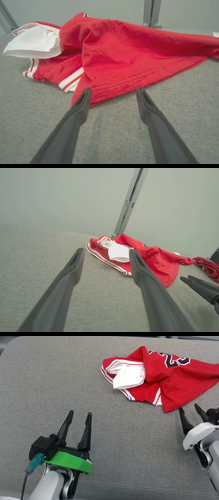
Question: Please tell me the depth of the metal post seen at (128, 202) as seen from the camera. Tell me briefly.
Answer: It's 30in away.

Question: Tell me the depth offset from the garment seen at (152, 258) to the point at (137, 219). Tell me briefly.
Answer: 20in, approximately.

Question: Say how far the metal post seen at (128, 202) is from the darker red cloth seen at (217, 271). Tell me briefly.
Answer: About 24in.

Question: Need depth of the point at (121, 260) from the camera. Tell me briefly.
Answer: Roughly 12in.

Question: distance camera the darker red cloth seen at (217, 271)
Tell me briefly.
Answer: That's 17in.

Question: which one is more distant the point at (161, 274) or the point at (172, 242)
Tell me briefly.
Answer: That's the point at (172, 242).

